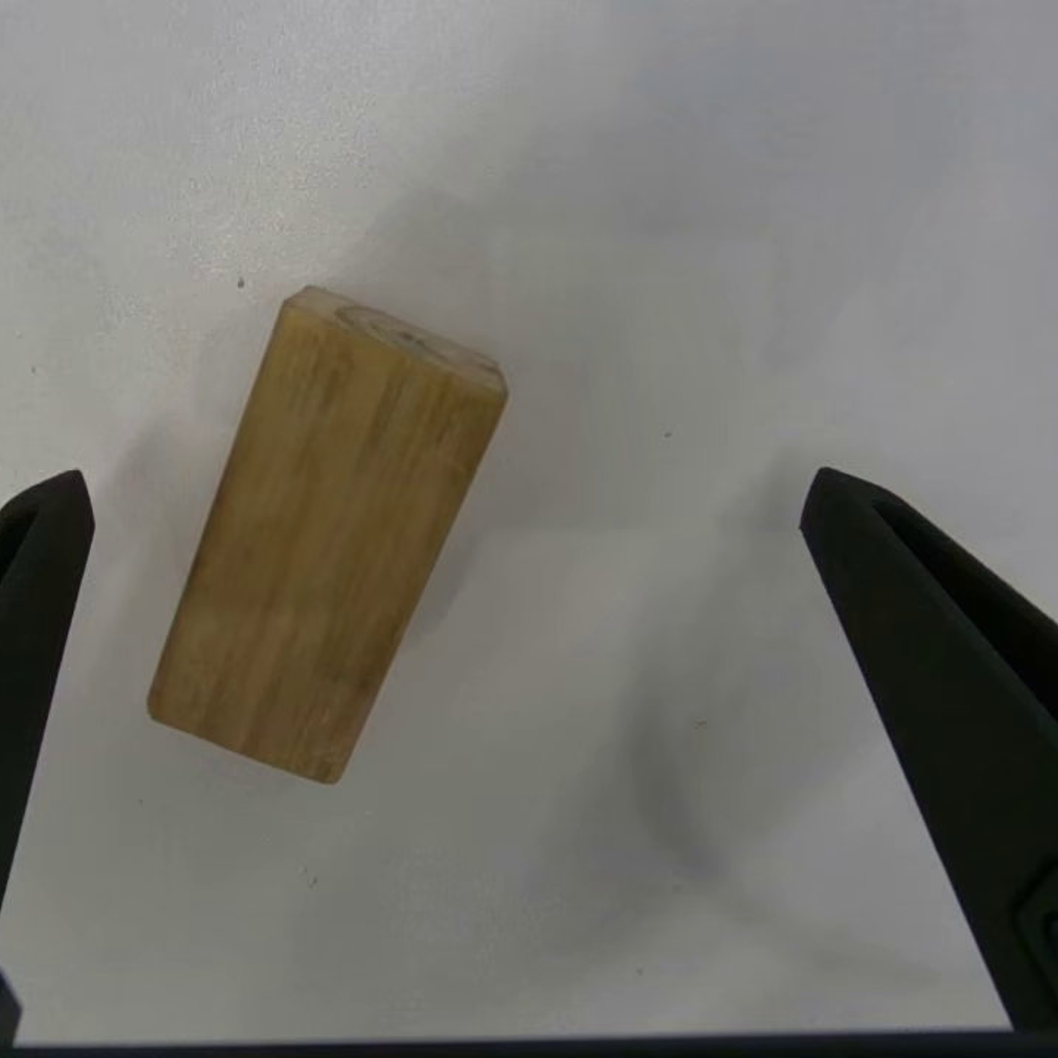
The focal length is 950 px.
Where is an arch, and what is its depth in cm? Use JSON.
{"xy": [325, 532], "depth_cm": 11.8}
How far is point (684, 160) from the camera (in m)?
0.13
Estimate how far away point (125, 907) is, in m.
0.18
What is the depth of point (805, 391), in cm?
13.9
